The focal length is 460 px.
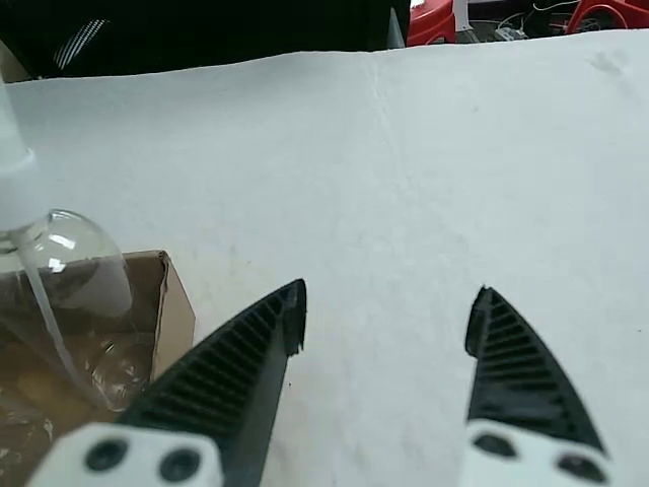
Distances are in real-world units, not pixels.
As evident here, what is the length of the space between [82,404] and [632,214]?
32.4 cm

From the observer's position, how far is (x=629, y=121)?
35.9 cm

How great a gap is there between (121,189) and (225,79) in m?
0.16

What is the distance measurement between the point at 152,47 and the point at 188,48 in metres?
0.04

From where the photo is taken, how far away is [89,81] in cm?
42.7

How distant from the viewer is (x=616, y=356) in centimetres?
22.0

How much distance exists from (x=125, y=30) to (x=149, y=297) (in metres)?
0.35

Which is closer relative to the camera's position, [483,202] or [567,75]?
[483,202]

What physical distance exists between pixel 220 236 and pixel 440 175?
0.511 ft

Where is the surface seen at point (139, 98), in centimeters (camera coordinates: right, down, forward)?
(-17.0, -12.7, 40.2)

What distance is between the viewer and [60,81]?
1.408ft

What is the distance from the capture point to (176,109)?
390mm

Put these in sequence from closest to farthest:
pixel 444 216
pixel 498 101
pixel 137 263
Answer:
1. pixel 137 263
2. pixel 444 216
3. pixel 498 101

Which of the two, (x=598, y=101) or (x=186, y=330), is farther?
(x=598, y=101)

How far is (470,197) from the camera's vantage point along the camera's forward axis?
303mm

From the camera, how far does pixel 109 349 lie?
8.68 inches

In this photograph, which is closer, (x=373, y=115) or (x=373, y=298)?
(x=373, y=298)

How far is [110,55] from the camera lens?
0.47 metres

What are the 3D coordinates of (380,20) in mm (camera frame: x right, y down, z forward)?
(49, -235, 483)

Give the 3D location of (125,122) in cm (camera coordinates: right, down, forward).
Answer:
(-17.1, -10.0, 37.7)

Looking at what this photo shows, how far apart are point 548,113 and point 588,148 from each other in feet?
0.17

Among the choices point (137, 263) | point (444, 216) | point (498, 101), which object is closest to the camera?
point (137, 263)

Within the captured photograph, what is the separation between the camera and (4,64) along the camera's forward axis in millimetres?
483
